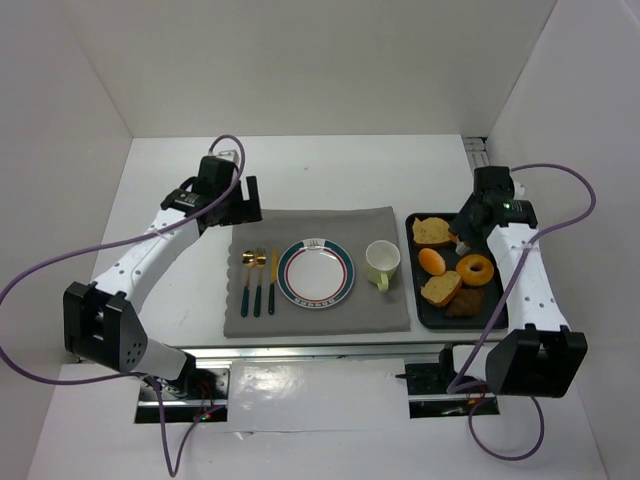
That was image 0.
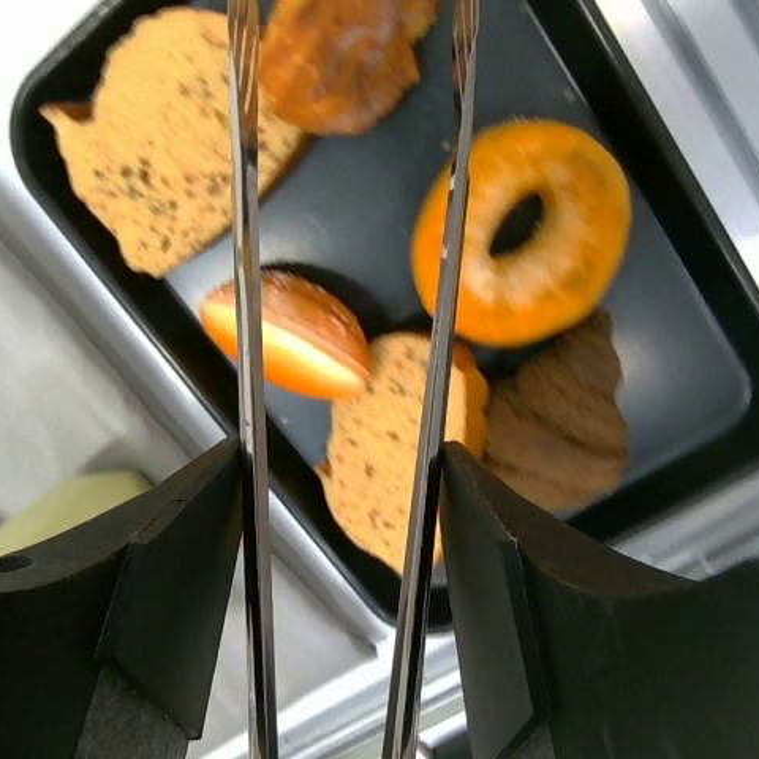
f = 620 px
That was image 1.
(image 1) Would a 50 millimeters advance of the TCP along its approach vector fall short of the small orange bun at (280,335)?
yes
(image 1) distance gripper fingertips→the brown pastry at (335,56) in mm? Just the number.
160
